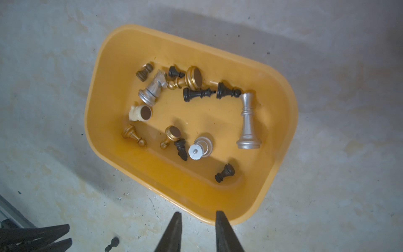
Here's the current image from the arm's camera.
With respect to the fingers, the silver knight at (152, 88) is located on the left.
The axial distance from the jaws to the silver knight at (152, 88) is 15.3 cm.
